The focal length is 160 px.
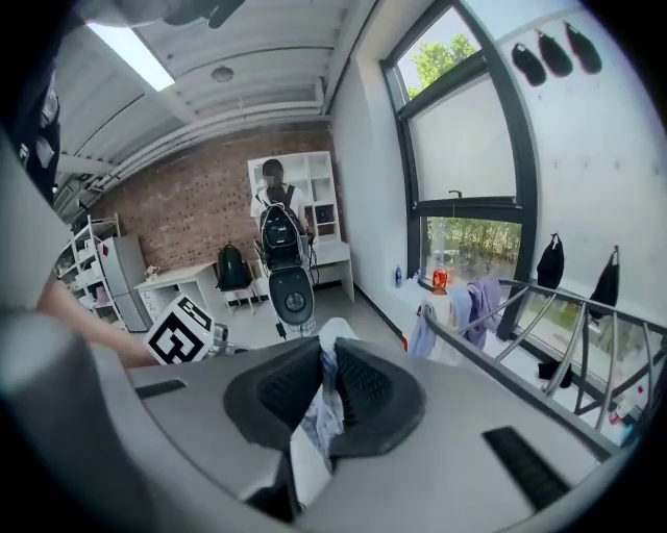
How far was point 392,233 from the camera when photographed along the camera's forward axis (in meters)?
1.30

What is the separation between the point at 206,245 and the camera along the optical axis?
199.1cm

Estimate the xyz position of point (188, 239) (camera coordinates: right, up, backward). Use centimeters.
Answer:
(-214.4, 34.5, -190.2)

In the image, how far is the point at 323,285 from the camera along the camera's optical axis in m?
2.46

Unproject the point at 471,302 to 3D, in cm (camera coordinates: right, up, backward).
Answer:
(44.6, -12.5, -38.8)

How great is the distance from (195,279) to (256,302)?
3.172 feet

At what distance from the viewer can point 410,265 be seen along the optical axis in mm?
1395

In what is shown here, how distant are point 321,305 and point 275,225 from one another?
1.28 meters

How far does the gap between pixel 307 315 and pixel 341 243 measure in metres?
1.04

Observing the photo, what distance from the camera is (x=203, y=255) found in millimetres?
2013

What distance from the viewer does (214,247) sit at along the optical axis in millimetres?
2023

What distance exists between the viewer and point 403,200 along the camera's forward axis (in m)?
1.25

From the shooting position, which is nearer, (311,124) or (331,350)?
(331,350)

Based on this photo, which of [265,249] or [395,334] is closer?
[265,249]

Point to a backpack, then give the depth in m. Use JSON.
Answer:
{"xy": [277, 225], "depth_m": 1.066}

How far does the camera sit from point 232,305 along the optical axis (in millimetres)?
2217

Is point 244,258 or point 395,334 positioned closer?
point 395,334

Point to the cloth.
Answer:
(325, 411)

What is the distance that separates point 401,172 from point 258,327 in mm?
2176
